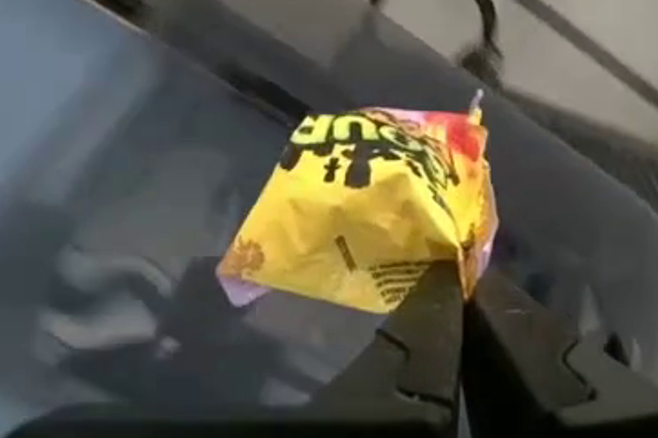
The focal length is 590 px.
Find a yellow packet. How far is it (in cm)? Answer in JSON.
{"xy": [373, 209], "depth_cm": 10.4}
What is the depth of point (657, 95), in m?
1.758
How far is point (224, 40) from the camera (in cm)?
23.4
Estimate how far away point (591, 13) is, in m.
1.728
